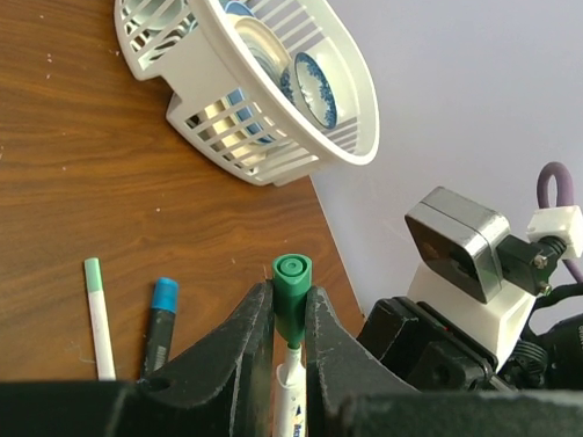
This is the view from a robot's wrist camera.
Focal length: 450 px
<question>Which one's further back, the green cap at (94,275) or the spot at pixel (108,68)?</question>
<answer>spot at pixel (108,68)</answer>
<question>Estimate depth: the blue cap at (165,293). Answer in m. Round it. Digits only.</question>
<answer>0.45</answer>
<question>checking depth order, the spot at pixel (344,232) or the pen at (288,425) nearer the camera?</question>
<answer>pen at (288,425)</answer>
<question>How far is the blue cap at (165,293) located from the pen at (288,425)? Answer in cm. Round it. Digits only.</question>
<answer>31</answer>
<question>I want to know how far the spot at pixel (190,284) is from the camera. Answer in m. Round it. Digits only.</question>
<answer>0.50</answer>
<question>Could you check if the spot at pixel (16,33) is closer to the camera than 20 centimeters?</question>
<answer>no</answer>
